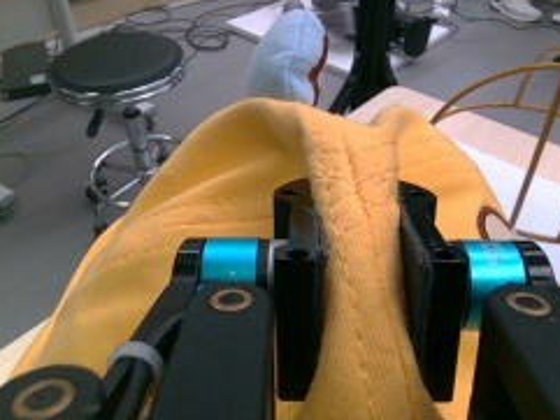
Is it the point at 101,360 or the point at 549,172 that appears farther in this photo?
the point at 549,172

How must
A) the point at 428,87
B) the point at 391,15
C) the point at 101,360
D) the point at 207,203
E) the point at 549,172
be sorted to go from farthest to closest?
1. the point at 428,87
2. the point at 391,15
3. the point at 549,172
4. the point at 207,203
5. the point at 101,360

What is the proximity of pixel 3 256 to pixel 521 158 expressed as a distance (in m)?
1.31

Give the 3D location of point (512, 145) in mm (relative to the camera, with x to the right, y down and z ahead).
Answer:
(319, -89, 675)

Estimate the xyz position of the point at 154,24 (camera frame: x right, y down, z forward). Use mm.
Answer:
(-633, -943, 2557)

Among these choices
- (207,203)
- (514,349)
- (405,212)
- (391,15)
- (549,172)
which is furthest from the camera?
(391,15)

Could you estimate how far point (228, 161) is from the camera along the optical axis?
16.4 cm

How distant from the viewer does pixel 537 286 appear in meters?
0.07

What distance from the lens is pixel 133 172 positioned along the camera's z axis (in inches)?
59.70

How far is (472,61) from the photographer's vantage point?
2234 millimetres

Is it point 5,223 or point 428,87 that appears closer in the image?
point 5,223

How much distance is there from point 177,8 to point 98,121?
5.836 feet

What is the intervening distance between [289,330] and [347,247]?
1.9cm

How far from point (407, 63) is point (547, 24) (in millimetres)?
948

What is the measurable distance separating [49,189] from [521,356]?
1.70 meters

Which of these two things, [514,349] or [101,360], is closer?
[514,349]

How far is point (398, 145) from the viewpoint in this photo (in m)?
0.16

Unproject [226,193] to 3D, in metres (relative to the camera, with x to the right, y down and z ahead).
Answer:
(-0.016, -0.005, 0.157)

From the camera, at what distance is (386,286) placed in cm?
8.9

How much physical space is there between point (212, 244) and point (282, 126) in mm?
63

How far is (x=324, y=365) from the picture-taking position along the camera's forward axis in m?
0.08

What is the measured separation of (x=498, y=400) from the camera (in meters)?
0.07

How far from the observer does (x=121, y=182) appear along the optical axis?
1.56 meters
